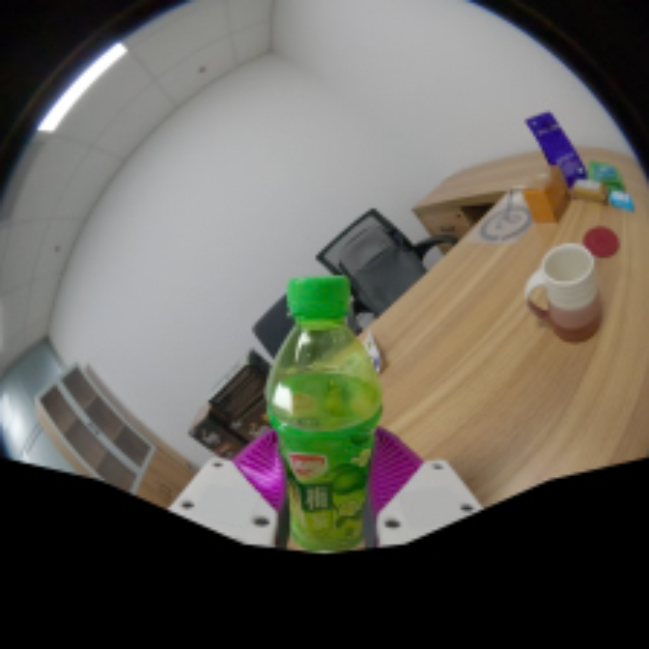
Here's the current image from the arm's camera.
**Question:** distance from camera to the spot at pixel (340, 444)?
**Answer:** Roughly 0.09 metres from the viewpoint.

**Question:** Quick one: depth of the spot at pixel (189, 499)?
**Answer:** Estimated at 0.06 metres.

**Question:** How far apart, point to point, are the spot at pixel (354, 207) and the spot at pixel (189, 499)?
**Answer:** That's roughly 1.63 metres.

